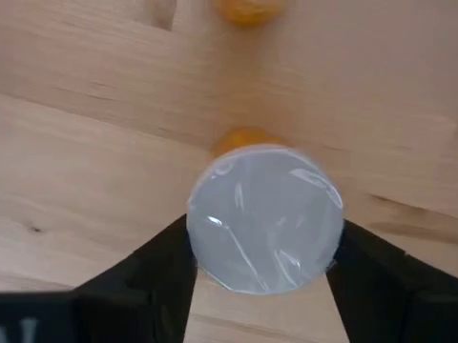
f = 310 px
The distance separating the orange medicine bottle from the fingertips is 2.4 centimeters.
